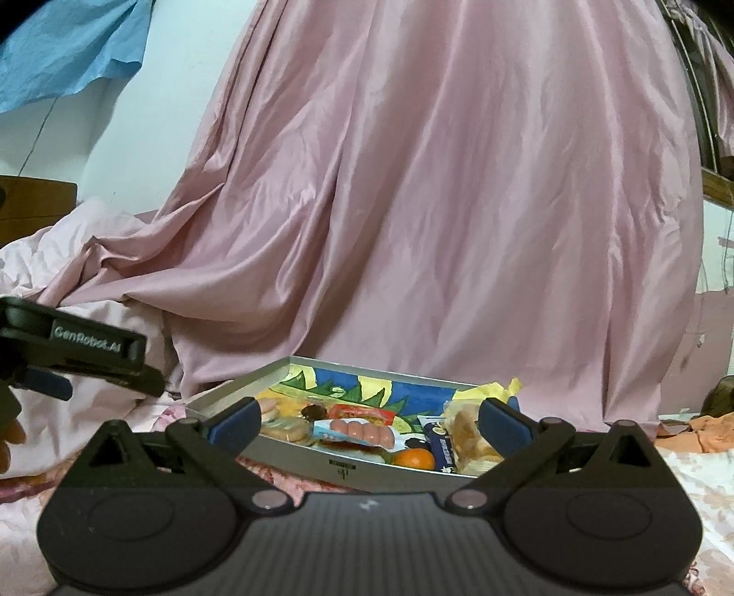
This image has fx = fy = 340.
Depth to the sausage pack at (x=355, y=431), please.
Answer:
0.298 m.
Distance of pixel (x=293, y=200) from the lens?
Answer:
0.554 m.
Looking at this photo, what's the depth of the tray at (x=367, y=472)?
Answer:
0.263 m.
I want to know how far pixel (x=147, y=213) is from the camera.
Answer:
0.820 m.
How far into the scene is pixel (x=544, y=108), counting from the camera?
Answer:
0.445 m.
